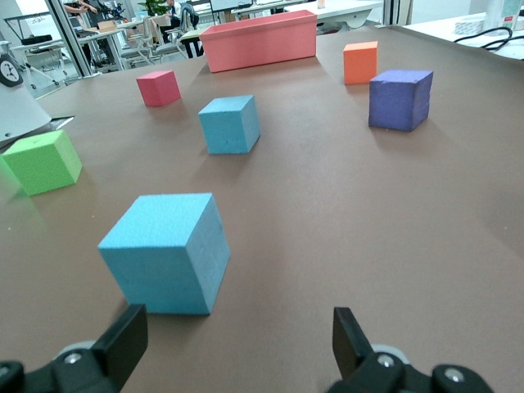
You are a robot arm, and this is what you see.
If someone denied that the pink cube located at x=159, y=86 is farther from the camera than the blue block located at x=164, y=251, would they be right or wrong? Wrong
Picture a shutter sliding up over the image from the bottom. Which gets covered first: the pink cube located at x=159, y=86 or the blue block located at x=164, y=251? The blue block
